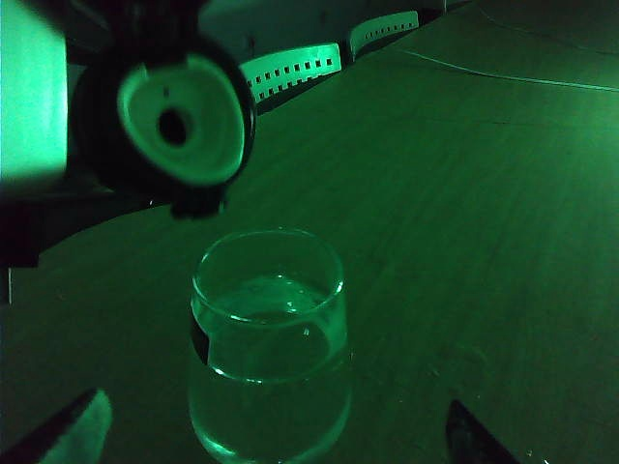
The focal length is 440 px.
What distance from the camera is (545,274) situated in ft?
1.71

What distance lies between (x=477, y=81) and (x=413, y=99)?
0.750ft

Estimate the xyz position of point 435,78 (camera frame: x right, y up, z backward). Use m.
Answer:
(0.309, 0.389, -1.130)

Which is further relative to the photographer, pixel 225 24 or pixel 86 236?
pixel 225 24

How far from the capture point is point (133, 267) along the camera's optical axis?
0.51m

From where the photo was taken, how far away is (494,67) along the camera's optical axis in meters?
1.22

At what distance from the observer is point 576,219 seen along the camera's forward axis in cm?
61.7

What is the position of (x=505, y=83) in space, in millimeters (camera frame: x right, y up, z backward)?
(476, 368, -1106)

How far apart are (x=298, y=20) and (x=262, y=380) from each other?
3685mm

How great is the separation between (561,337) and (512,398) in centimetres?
10.2

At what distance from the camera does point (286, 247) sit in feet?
0.64

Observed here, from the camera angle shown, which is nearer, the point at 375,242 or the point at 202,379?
the point at 202,379

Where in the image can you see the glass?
(269,319)

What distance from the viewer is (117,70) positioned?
5.60 inches

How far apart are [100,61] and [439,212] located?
1.777 feet

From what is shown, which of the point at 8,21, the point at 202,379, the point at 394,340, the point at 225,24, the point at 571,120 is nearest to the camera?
the point at 8,21

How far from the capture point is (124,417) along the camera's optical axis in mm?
362

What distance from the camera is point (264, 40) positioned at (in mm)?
3210
